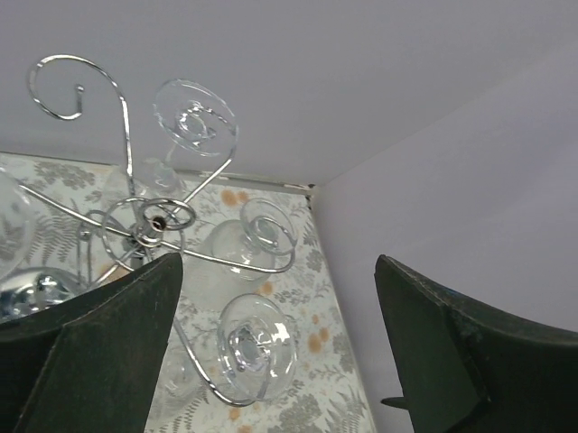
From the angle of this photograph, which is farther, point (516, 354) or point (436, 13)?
point (436, 13)

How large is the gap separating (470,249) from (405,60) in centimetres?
38.1

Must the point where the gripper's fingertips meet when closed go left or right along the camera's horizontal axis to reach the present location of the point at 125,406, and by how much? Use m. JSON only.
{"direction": "left", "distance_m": 0.042}

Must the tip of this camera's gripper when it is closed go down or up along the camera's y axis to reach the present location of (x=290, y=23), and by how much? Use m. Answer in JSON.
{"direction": "up", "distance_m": 0.263}

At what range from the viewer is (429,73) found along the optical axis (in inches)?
23.87

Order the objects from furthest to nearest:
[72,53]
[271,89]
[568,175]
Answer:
[568,175]
[271,89]
[72,53]

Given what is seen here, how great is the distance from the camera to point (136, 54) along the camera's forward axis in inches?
16.55

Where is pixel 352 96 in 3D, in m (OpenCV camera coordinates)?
(0.124, -0.217, 0.619)

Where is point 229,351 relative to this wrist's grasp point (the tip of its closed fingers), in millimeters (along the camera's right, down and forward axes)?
(-32, 66, 75)

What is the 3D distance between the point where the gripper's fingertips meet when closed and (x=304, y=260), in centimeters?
68.8

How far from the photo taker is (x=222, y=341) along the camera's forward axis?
0.224m

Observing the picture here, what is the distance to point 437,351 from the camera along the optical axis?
90mm

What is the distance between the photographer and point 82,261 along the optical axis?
503 mm

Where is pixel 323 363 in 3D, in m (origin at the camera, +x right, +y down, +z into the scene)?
(0.088, 0.303, 0.742)

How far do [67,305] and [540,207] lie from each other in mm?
737

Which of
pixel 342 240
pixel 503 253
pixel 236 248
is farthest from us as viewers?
pixel 342 240

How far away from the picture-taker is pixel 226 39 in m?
0.434

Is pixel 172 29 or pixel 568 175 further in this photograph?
pixel 568 175

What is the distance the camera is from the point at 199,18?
1.300ft

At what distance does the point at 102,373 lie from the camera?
84 mm

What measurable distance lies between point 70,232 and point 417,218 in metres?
0.659

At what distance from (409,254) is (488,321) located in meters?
0.742

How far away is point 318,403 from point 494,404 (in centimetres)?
70.3

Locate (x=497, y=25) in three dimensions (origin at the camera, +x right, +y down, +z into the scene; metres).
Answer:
(0.328, -0.296, 0.533)

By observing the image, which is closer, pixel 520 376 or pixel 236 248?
pixel 520 376

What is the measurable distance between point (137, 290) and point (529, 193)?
722 millimetres

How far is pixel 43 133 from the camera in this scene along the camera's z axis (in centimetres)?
49.7
